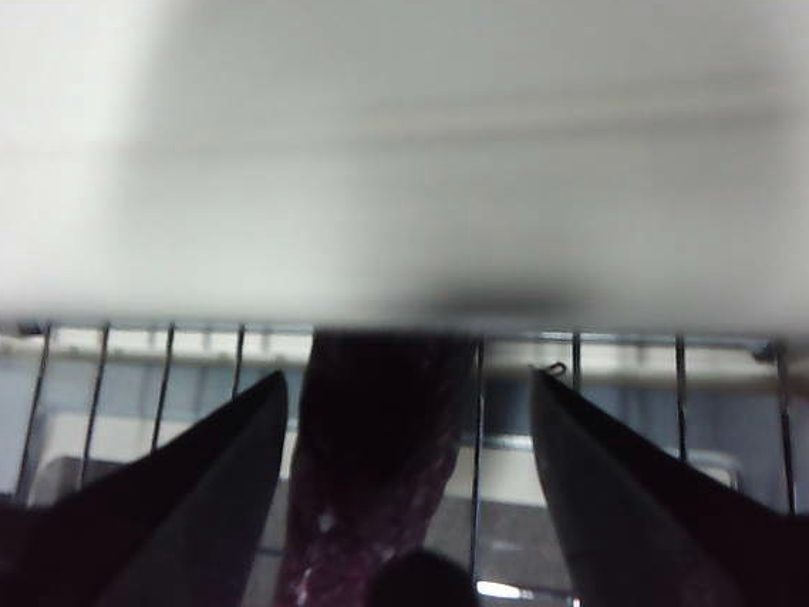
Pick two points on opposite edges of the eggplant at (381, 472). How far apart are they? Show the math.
True size ≈ 3.2 cm
Edges: (291, 460), (446, 482)
Size in the image = √((446 − 291)² + (482 − 460)²) = 157 px
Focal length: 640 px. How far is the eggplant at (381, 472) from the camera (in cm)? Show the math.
Distance = focal length × true size ÷ size in the image = 640 × 3.2 ÷ 157 = 13.0 cm
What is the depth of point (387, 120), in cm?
8.7
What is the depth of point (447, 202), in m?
0.090
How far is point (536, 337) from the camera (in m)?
0.197
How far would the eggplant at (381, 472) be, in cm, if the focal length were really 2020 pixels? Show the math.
Distance = focal length × true size ÷ size in the image = 2020 × 3.2 ÷ 157 = 41.2 cm
